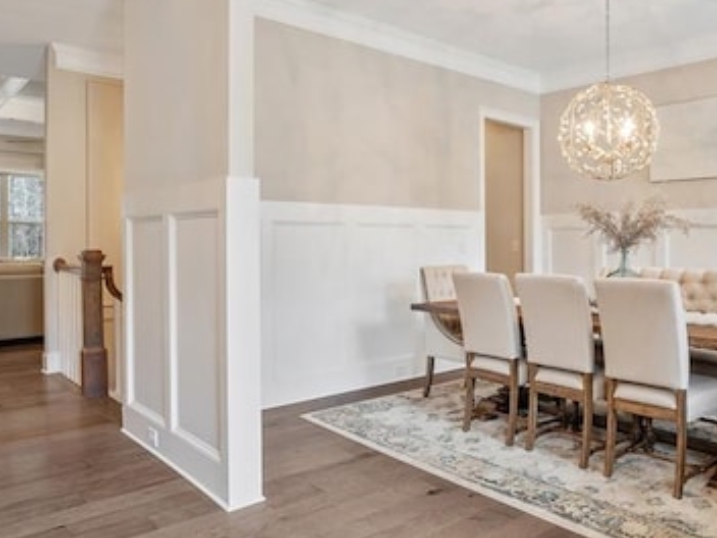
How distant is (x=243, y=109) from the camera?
101 inches

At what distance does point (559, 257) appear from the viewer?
565 centimetres

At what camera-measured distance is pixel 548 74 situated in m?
5.61

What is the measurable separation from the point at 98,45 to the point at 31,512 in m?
3.90

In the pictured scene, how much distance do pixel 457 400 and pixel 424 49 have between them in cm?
281

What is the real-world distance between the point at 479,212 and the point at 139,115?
3015mm

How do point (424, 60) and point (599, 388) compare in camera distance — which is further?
point (424, 60)

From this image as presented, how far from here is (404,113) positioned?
15.9 feet

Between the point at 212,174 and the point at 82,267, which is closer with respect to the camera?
the point at 212,174

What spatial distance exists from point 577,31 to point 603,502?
11.6 ft

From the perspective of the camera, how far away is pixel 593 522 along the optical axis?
2.29m

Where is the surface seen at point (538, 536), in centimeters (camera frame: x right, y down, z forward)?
(67, 99, 222)

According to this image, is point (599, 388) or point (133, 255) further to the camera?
point (133, 255)

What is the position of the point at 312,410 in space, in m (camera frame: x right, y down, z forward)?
(-0.27, 0.91, 4.06)

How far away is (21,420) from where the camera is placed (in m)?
4.00

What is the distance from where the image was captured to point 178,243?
300cm

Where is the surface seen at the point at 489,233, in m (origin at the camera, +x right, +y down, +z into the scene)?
(1.48, -0.40, 6.59)

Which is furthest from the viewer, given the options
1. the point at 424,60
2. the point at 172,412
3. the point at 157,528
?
the point at 424,60

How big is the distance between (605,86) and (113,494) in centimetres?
350

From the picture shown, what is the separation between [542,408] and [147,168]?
2721 mm

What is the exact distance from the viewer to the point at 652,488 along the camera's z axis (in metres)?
2.57

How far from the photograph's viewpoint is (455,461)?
118 inches

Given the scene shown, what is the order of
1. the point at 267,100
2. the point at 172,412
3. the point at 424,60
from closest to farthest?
the point at 172,412 → the point at 267,100 → the point at 424,60
